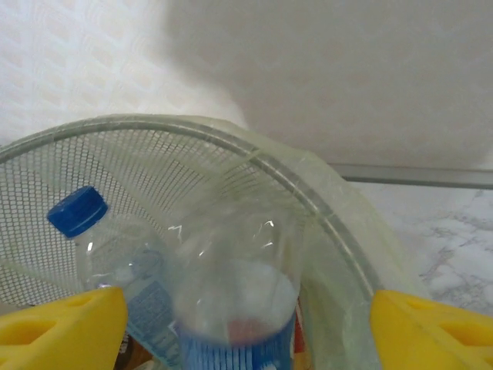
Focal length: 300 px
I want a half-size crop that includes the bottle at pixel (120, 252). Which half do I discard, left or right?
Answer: Right
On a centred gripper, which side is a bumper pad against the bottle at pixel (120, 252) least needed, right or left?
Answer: Right
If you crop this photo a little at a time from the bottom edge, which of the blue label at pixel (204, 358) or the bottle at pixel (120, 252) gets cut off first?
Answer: The blue label
